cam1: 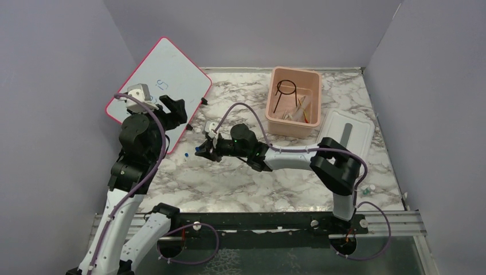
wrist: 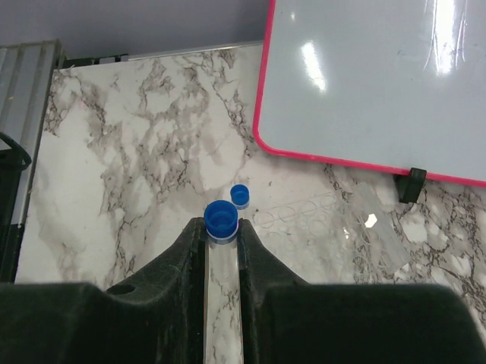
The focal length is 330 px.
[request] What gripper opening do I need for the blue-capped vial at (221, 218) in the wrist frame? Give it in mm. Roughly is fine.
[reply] Roughly 13 millimetres.
